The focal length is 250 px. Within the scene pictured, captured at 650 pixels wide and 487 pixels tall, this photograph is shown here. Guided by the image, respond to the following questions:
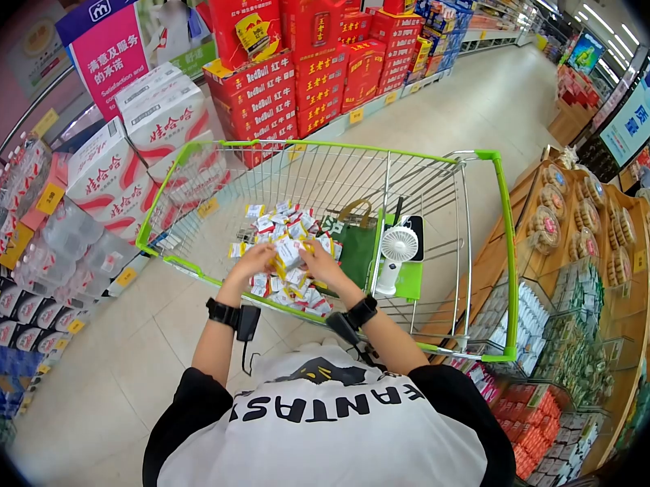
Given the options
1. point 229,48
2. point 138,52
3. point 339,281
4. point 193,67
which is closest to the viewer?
point 339,281

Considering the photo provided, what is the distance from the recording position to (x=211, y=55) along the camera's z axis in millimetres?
1630

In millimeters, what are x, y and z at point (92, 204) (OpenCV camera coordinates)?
(-1045, -161, 743)

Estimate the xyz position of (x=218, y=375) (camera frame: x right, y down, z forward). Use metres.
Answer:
(-0.177, 0.227, 0.353)

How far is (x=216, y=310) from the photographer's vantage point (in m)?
0.402

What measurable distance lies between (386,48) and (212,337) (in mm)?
1902

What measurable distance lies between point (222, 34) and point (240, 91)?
0.303 meters

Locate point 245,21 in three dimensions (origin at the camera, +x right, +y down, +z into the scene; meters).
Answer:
(-0.313, -0.890, 0.665)

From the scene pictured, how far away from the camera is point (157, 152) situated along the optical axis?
87.3 centimetres

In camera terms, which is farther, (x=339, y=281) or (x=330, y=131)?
(x=330, y=131)

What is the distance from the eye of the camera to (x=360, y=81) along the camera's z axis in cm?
144.4

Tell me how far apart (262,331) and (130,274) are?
0.919m

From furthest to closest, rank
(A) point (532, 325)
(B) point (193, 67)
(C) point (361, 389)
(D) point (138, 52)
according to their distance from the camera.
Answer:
(B) point (193, 67) > (D) point (138, 52) > (A) point (532, 325) > (C) point (361, 389)

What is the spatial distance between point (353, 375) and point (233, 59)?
3.891 feet

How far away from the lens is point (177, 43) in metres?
1.289

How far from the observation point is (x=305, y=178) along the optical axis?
68.75 inches

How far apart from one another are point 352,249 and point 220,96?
928mm

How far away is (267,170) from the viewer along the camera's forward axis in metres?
1.752

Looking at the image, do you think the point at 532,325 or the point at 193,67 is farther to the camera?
the point at 193,67

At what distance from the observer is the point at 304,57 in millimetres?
973

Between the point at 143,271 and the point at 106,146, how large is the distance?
0.859m

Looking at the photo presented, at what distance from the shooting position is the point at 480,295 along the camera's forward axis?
895mm
